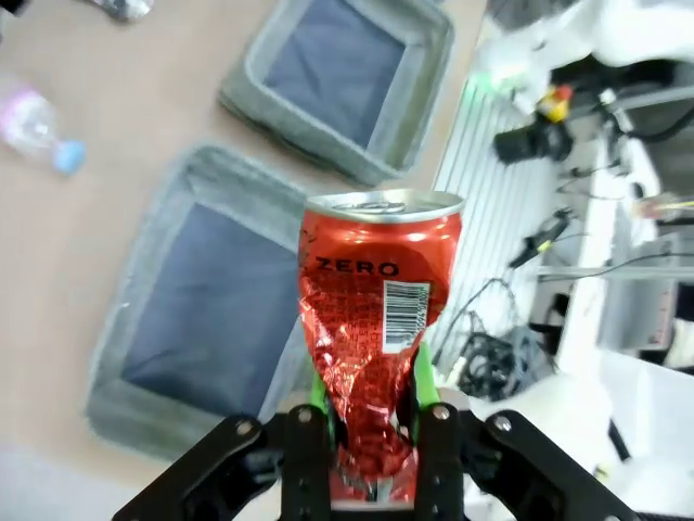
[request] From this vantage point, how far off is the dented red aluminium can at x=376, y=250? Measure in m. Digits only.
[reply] 0.108
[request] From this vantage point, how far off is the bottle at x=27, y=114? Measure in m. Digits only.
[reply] 0.248
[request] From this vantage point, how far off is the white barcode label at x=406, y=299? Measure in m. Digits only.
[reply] 0.113
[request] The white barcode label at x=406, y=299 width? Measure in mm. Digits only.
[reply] 12
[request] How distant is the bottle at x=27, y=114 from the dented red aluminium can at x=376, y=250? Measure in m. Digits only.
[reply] 0.358
